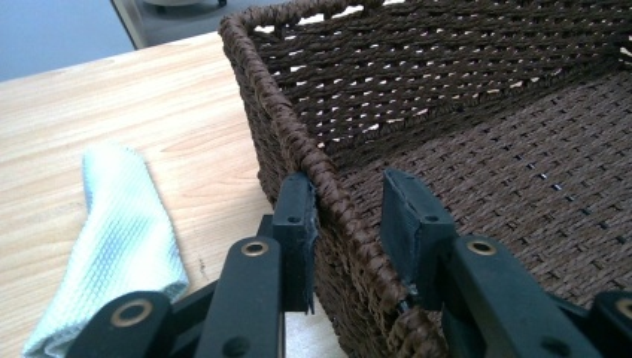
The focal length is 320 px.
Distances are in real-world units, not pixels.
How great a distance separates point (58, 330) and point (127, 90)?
246 mm

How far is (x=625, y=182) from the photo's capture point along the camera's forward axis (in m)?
0.227

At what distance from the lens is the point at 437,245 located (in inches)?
2.97

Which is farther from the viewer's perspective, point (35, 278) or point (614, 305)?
point (35, 278)

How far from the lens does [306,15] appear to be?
17.3cm

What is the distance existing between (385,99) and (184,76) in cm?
22.3

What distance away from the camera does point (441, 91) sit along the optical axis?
247 millimetres

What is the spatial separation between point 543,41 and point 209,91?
0.298 m

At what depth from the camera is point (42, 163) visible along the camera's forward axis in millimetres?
266

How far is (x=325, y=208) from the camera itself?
91mm

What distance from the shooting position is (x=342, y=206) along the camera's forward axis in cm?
8.7

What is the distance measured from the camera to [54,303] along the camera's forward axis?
0.157 metres

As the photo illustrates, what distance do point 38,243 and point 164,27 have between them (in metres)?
1.660

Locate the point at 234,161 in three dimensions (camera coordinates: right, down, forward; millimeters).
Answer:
(-65, -13, 262)

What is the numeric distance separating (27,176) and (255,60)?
0.790 feet

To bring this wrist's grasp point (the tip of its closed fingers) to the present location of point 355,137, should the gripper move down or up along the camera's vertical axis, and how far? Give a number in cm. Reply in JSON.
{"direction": "up", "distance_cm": 3.6}

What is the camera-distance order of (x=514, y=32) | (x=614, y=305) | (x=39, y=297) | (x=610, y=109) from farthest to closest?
1. (x=610, y=109)
2. (x=514, y=32)
3. (x=39, y=297)
4. (x=614, y=305)

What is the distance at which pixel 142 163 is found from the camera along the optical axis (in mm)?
248

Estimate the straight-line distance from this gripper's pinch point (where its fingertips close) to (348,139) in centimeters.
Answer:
13.0

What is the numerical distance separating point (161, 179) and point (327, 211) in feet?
0.665

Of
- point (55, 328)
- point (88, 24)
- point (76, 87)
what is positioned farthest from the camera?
point (88, 24)

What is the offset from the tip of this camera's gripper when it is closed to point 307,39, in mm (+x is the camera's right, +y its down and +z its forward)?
(-15, -83, 66)

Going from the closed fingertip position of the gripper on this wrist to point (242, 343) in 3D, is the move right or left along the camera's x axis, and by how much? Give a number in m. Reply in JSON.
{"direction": "left", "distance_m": 0.022}

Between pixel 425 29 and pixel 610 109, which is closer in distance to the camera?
pixel 425 29

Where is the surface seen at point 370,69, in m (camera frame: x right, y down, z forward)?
(0.036, -0.070, 0.207)

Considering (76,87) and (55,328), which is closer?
(55,328)

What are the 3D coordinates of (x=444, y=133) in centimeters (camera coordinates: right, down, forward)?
(10.3, -3.5, 25.5)
